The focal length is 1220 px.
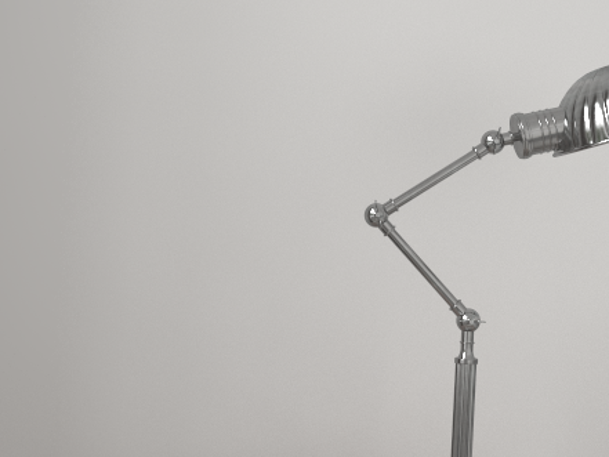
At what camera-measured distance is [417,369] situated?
2232 mm

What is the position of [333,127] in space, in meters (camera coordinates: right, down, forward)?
(0.05, -0.18, 2.21)

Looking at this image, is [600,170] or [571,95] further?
[600,170]

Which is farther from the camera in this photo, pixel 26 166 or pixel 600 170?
pixel 600 170

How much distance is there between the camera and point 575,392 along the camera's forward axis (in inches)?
89.7

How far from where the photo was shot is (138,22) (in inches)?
84.8

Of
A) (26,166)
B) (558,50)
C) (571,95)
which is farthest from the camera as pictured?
(558,50)

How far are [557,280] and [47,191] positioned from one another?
0.93m

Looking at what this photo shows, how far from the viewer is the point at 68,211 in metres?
2.14

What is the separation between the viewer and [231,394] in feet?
7.16

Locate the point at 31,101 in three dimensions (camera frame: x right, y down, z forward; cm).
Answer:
(-46, -22, 213)

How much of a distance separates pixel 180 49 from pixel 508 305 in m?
0.76

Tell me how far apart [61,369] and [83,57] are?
53cm

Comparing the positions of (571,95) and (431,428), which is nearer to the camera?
(571,95)

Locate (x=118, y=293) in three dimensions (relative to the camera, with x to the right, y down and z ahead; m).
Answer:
(-0.32, 0.11, 2.15)

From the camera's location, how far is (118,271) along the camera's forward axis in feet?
7.07

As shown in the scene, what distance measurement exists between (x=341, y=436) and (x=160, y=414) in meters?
0.32

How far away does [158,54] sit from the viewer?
7.08ft

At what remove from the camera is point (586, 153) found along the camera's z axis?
228 centimetres

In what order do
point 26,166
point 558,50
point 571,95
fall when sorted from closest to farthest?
point 571,95
point 26,166
point 558,50

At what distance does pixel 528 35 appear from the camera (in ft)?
7.41

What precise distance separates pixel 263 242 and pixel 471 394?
1.92 feet

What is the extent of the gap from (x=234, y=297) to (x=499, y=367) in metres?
0.51
